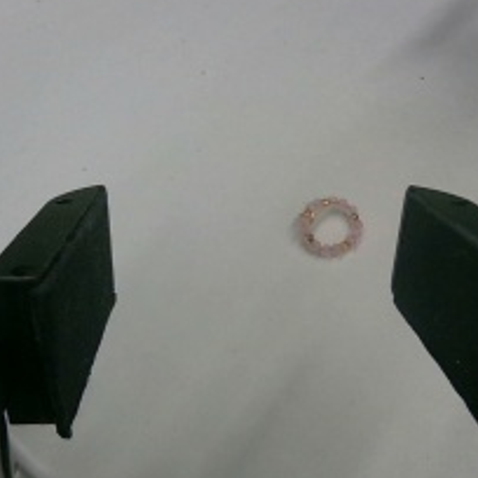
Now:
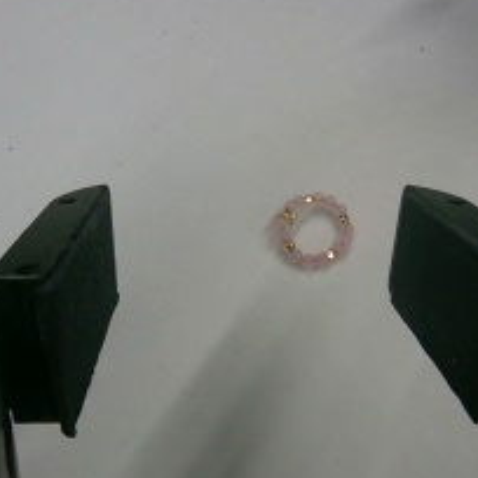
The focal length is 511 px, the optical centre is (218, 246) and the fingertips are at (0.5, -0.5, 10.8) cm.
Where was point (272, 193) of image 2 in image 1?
[294, 198]
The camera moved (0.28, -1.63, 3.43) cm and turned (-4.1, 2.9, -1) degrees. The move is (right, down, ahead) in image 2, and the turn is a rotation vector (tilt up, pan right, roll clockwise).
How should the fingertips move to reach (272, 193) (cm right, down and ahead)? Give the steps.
Match in image 1: (294, 198)
Lens distortion: small
Without the rotation = (294, 198) rotated by (4.1, -2.9, 1) degrees = (269, 162)
Shift in y = 162 - 193 = -31 px
Pixels from centre = 162 - 246 = -84 px
Depth = (focal length · move down - pixels from centre · move ahead) / shift = (511 · (-1.63) - (-84) · 3.43) / (-31) = (-832.93 - (-288.12)) / (-31) = -544.81 / (-31) = 17.6 cm
Right of the camera = (x - centre x) · depth / focal length = (272 - 218) · 17.6 / 511 = 1.9 cm
Down from the camera = (y - centre y) · depth / focal length = (193 - 246) · 17.6 / 511 = -1.8 cm
From the fingertips = (right, down, depth) - fingertips = (1.9, -1.8, 17.6) - (0.5, -0.5, 10.8) = (1.4, -1.3, 6.8) cm
If I closed now, would that point be between the fingertips? no
